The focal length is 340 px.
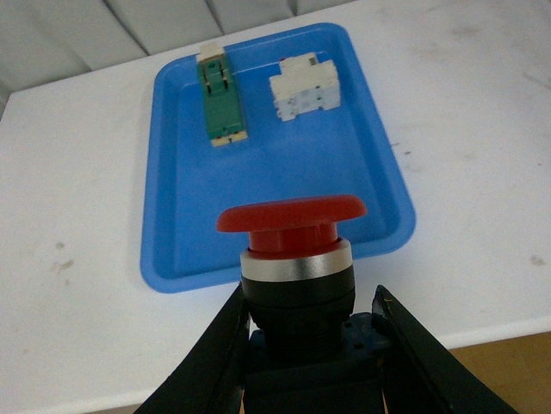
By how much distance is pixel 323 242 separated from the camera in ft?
0.267

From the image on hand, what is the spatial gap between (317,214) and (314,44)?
449mm

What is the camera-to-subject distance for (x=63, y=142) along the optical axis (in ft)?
1.596

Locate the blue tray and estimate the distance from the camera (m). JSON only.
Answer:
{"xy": [172, 216], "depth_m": 0.389}

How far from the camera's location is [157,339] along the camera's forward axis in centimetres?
33.0

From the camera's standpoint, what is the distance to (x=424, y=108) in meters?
0.400

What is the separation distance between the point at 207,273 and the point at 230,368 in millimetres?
261

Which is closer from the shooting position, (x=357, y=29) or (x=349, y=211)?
(x=349, y=211)

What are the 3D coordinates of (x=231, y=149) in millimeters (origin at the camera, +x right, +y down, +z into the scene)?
(-54, -76, 419)

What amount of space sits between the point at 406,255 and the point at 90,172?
399 millimetres

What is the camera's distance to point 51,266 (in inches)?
15.51

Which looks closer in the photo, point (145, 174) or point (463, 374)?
point (463, 374)

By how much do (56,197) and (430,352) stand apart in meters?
0.490

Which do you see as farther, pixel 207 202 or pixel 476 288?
pixel 207 202

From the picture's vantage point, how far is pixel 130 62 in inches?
21.19

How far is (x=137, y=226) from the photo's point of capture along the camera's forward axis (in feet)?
1.299

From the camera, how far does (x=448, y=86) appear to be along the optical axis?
0.409 metres

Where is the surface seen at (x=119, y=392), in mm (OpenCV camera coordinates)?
(-144, 166, 313)

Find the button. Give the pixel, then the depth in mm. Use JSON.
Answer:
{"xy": [293, 258], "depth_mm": 77}
